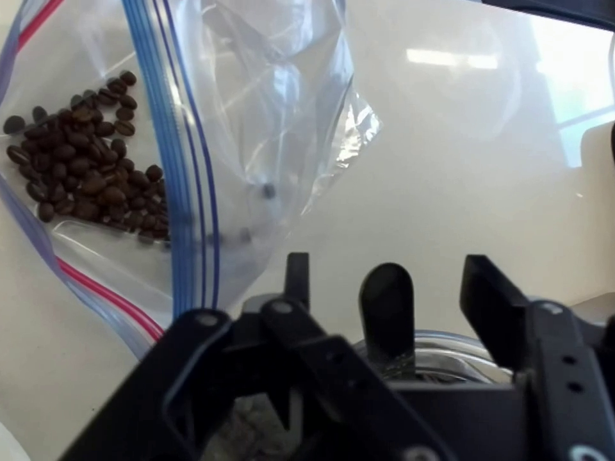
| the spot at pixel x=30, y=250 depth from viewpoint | 22.5 centimeters |
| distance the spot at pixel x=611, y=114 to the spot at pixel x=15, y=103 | 72.8 centimeters |
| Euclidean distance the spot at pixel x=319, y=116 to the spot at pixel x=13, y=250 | 15.7 centimeters |
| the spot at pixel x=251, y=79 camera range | 19.0 centimeters |
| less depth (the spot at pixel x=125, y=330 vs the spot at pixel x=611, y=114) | The spot at pixel x=125, y=330 |
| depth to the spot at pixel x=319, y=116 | 20.6 centimeters |
